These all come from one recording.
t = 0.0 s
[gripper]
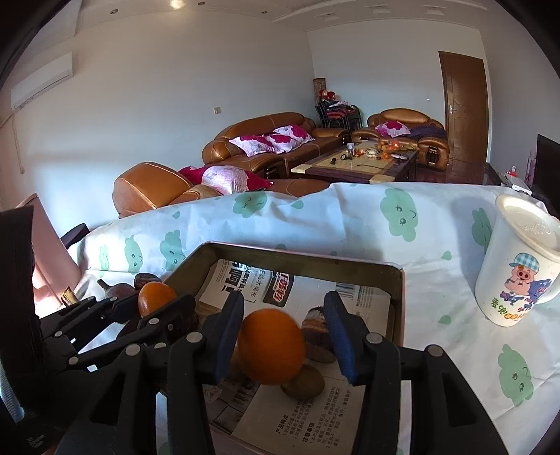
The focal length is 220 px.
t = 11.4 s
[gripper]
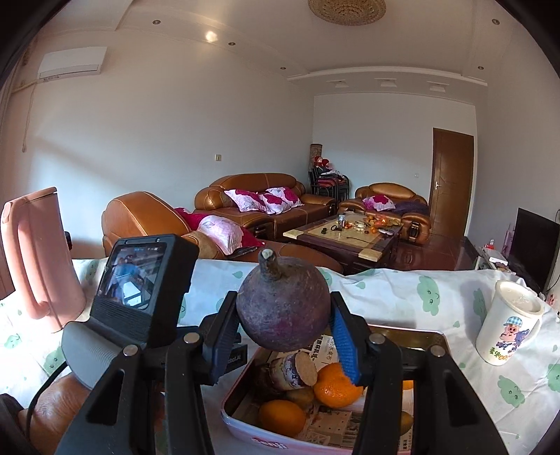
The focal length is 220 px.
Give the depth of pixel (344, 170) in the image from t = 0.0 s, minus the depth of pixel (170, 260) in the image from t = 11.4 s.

130.8 cm

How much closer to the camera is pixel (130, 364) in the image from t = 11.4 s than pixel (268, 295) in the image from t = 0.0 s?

15.1 cm

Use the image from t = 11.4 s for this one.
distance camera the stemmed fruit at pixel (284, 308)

8.6 cm

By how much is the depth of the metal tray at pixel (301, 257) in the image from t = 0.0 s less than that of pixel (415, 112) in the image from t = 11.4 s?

288.7 cm

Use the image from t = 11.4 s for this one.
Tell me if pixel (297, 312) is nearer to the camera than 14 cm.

yes

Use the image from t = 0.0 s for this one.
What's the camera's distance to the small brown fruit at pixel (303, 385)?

11.3 cm

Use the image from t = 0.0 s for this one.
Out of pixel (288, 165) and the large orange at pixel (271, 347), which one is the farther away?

pixel (288, 165)

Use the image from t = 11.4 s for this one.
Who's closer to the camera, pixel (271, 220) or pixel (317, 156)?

pixel (271, 220)

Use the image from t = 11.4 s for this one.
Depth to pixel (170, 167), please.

214.4 cm

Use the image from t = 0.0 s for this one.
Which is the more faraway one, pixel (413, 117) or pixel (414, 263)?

pixel (413, 117)

